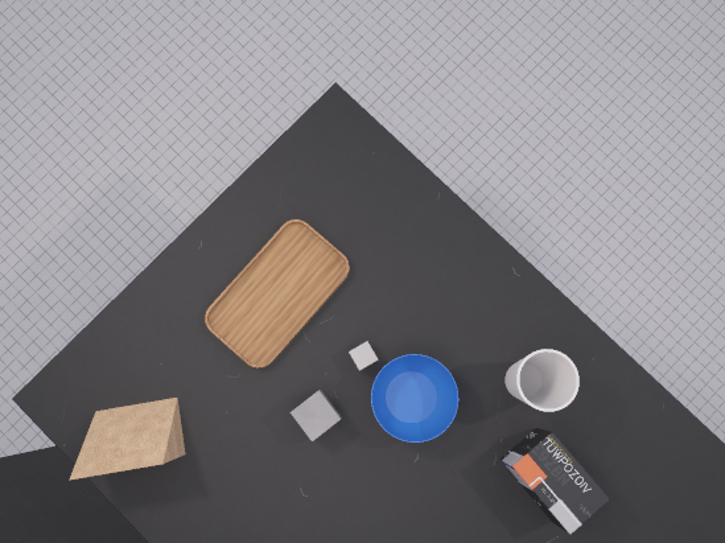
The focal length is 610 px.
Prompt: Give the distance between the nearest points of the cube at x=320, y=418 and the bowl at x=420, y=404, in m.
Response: 0.040

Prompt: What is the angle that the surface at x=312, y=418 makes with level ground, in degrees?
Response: 0

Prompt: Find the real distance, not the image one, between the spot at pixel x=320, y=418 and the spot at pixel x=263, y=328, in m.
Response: 0.144

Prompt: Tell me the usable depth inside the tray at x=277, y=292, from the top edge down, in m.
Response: 0.010

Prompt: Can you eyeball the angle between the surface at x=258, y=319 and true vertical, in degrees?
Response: 90

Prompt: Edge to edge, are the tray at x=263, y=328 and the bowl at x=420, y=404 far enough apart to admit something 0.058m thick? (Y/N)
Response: Y.

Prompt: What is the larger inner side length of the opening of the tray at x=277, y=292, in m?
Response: 0.182

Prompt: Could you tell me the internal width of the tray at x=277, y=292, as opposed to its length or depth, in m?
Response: 0.102

